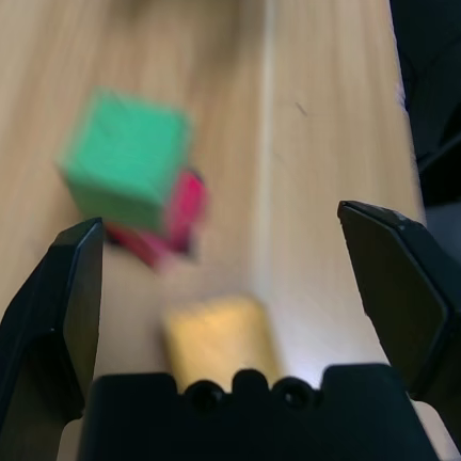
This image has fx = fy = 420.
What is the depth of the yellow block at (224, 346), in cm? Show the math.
Physical size ≈ 4.3 cm
Opposite edges: (169, 359), (270, 336)
Size in the image = sqrt((270 - 169)^2 + (359 - 336)^2) = 104 px
Distance = focal length * physical size / size in the image = 420 * 4.3 / 104 = 17.4 cm
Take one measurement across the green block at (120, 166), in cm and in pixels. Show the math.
Physical size ≈ 5.3 cm
Opposite edges: (106, 219), (138, 100)
Size in the image = sqrt((138 - 106)^2 + (219 - 100)^2) = 123 px
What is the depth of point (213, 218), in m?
0.231
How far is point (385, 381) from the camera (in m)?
0.060
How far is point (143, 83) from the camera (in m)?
0.272
